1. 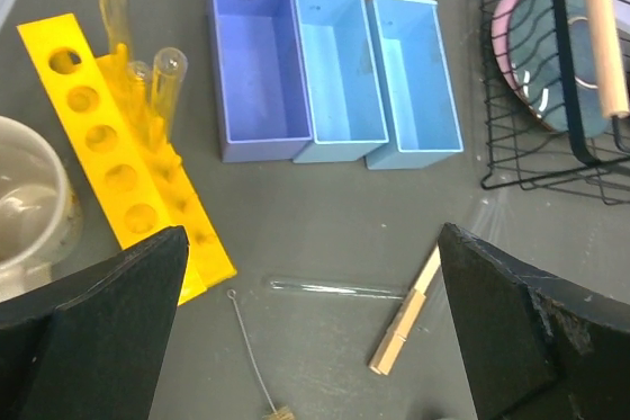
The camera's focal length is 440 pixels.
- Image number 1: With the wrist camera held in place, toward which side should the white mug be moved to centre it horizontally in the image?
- right
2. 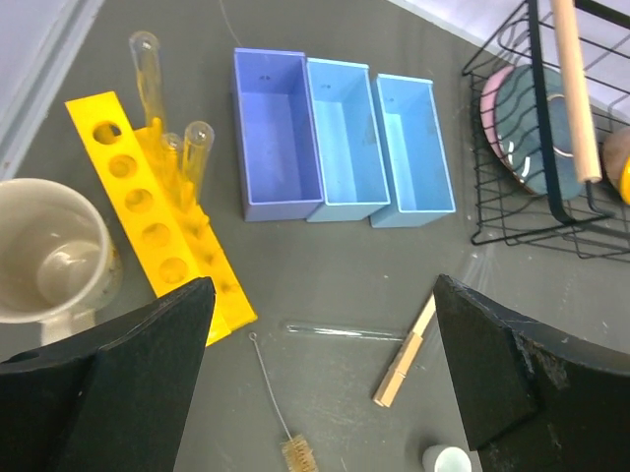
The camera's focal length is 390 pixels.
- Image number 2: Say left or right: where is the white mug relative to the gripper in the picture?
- left
